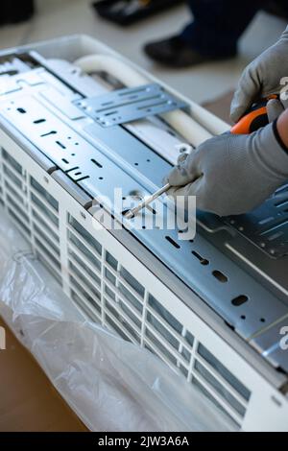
Not the pixel distance, the real one: how far is the metal screwdriver shaft near (147, 201) from the metal mounting plate near (130, 105) in centimeters? No need to be exact. Tell me briefly.
~25 cm

Can you tell how much farther the camera is from the metal mounting plate near (130, 105) than from the screwdriver near (239, 129) in centimeters? No need to be exact. Tell me briefly.
Around 21 cm, I think.

Say the depth of the metal screwdriver shaft. Use centimeters. No need to be exact. Tell me briefly.
104 cm.

Can you measure the white insulated pipe near (139, 80) to the screwdriver near (239, 129) in centimeters? No need to be exact. Answer in a sentence.
My estimate is 34 cm.

Identify whichever of the surface at (202, 165) and the surface at (8, 254) lies farther from the camera. Answer in a sentence.
The surface at (8, 254) sits farther back.

